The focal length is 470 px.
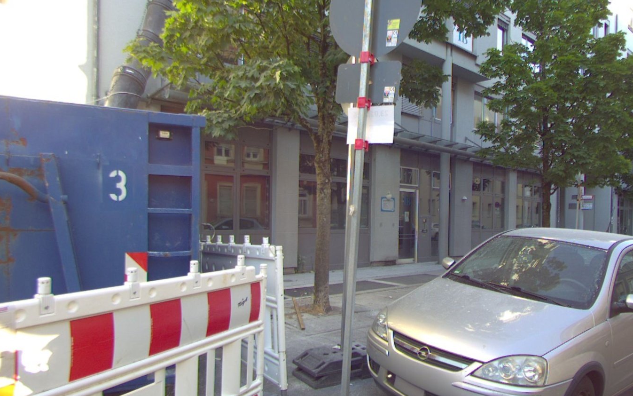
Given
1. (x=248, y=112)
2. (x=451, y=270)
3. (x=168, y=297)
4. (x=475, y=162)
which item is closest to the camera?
(x=451, y=270)

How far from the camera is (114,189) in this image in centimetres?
330

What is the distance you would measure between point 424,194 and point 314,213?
7299 millimetres

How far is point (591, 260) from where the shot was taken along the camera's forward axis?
3.62 meters

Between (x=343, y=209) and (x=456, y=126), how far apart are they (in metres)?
5.95

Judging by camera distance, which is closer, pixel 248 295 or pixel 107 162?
pixel 107 162

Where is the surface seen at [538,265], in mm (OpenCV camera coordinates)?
(1847, 540, 3755)

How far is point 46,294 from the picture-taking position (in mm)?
3096

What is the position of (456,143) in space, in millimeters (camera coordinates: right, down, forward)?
(4863, -1803, 16055)

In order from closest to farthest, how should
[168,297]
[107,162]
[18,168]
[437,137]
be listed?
[18,168] < [107,162] < [168,297] < [437,137]

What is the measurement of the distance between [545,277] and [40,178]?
12.5 feet

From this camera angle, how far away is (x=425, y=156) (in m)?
15.1

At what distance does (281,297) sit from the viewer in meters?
7.99

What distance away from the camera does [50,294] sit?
312 cm

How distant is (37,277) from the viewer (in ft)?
10.1

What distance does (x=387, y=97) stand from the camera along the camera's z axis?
8.98 feet

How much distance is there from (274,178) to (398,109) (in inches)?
341

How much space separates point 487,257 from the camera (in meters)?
4.18

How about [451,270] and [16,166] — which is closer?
[16,166]

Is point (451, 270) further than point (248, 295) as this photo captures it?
No

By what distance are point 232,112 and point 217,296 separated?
3.22m

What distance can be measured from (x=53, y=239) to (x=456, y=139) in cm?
1252

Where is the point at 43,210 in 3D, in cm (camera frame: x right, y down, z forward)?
(-174, 8, 309)
